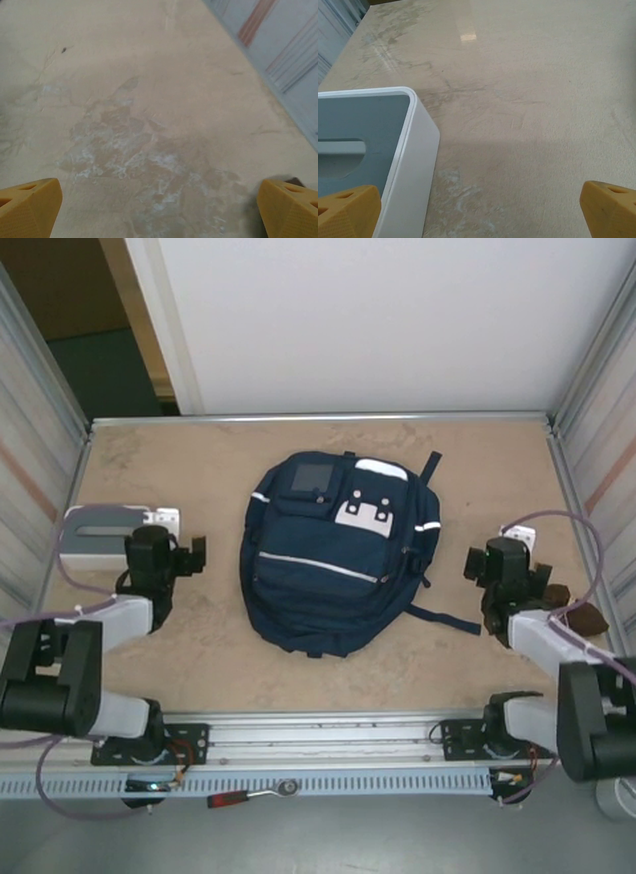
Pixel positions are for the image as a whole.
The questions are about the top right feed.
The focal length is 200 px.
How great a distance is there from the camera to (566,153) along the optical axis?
17.3 centimetres

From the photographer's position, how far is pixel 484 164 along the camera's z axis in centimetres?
18.2

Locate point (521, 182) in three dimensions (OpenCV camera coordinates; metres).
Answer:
(0.037, 0.052, 0.167)

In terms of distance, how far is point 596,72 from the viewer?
214 millimetres

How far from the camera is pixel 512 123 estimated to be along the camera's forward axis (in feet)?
0.655

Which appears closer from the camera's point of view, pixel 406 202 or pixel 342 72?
pixel 406 202

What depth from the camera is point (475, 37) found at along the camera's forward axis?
0.287 m

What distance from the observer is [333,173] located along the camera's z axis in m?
0.203

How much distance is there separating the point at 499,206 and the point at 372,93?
14.1 centimetres

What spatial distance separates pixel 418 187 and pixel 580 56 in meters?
0.219

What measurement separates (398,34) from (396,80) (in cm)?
11.1

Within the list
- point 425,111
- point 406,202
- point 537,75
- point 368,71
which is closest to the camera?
point 406,202

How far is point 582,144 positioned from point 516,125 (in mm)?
60

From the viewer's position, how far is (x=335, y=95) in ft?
0.578

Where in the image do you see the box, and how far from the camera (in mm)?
(411, 151), 146 mm

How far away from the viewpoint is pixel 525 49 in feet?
0.832

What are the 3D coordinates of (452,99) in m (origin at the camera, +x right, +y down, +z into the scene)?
(-0.028, -0.022, 0.231)

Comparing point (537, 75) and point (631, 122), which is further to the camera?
point (537, 75)
